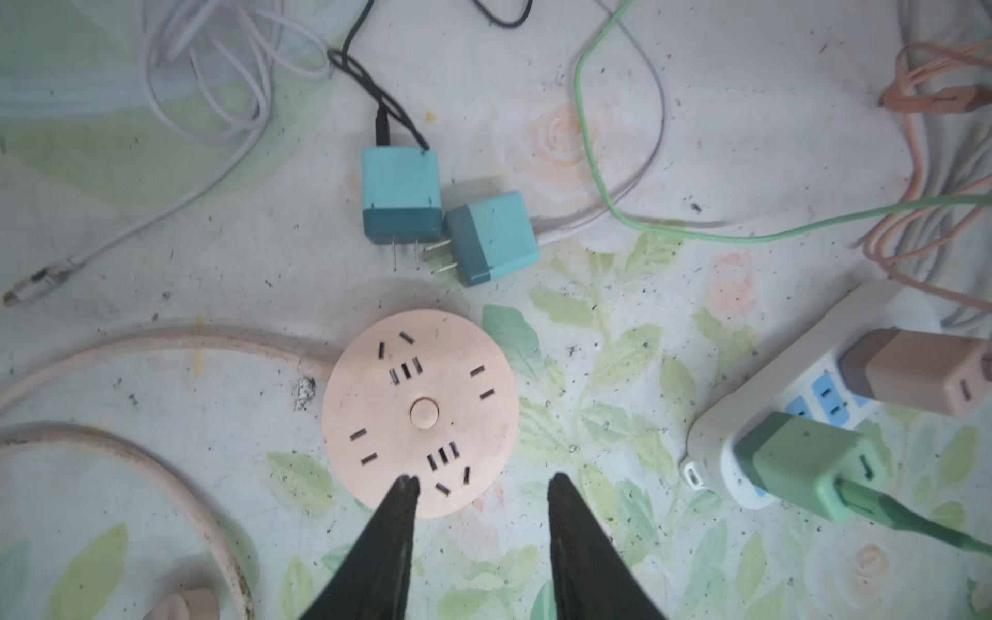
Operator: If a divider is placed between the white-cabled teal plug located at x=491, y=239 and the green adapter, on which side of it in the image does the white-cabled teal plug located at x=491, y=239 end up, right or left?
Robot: left
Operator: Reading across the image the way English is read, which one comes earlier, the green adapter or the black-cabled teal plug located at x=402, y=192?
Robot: the black-cabled teal plug
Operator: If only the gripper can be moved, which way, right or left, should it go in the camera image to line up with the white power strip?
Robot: right
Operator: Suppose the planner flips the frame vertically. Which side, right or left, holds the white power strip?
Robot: right
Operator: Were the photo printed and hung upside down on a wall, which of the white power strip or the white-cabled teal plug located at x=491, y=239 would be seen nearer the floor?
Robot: the white-cabled teal plug
